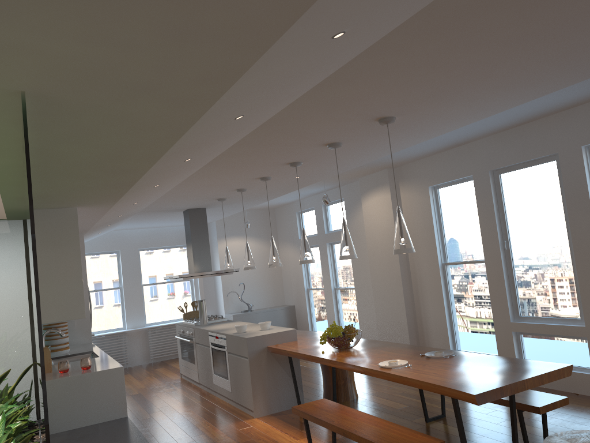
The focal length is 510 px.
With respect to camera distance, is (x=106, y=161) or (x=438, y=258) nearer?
(x=106, y=161)

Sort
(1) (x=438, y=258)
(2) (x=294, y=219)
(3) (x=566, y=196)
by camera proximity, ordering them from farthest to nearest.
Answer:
(2) (x=294, y=219)
(1) (x=438, y=258)
(3) (x=566, y=196)

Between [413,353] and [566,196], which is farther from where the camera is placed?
[566,196]

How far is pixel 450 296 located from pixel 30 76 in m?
5.72

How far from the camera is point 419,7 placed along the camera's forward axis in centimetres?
204

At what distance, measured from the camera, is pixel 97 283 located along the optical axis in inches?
372

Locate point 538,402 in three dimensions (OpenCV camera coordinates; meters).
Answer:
(1.72, 1.28, 3.61)

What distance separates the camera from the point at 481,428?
4.30m

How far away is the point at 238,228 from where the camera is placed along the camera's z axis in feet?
33.3

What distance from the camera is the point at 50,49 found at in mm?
1517

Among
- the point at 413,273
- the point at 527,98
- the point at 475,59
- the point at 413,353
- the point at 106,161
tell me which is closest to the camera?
the point at 475,59

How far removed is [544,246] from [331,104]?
324 centimetres

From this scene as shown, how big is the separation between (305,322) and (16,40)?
868 cm

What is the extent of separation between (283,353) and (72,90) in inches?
151

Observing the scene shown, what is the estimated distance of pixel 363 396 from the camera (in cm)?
568

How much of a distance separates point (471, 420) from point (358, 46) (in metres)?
3.63

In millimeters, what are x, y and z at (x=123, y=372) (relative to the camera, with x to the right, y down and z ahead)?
(-1540, 1349, 4575)

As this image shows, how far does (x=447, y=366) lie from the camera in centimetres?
364

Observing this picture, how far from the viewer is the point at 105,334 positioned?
9.10 metres

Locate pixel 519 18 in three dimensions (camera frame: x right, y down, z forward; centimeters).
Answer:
(100, -90, 228)

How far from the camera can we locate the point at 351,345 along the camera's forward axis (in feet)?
15.5

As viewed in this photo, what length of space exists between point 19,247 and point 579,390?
18.2ft

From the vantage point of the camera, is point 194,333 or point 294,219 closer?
point 194,333
